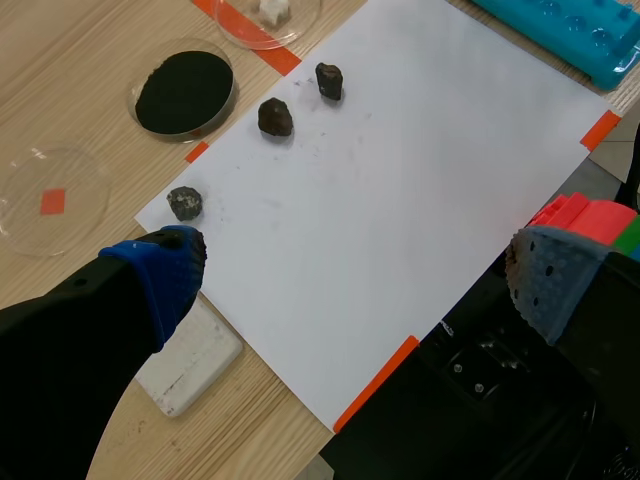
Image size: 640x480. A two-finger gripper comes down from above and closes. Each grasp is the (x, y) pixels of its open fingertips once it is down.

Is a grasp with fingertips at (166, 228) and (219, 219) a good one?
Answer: No

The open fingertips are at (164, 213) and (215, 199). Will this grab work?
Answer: Yes

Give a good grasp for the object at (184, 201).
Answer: [[167, 229], [210, 184]]

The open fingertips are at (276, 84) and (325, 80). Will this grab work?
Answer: No

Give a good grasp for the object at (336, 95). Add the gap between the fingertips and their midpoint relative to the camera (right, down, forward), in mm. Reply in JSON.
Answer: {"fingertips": [[303, 91], [356, 83]], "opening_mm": 40, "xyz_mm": [5, -122, 298]}

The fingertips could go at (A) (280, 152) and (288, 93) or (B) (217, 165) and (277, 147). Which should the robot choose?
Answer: A

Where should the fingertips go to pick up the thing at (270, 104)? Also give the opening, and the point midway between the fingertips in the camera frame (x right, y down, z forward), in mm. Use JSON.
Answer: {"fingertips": [[246, 133], [304, 112]], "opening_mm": 46, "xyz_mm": [-36, -93, 295]}

